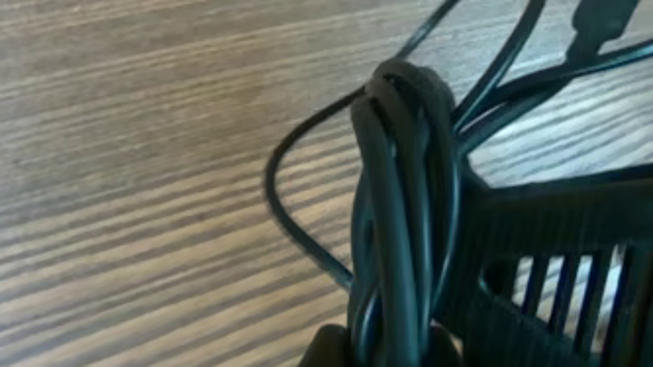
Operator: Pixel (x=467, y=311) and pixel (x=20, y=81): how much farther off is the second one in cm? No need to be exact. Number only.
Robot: 11
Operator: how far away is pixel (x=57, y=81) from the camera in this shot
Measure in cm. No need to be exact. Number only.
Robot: 22
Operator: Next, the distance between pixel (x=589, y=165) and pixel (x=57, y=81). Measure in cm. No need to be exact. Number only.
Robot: 22
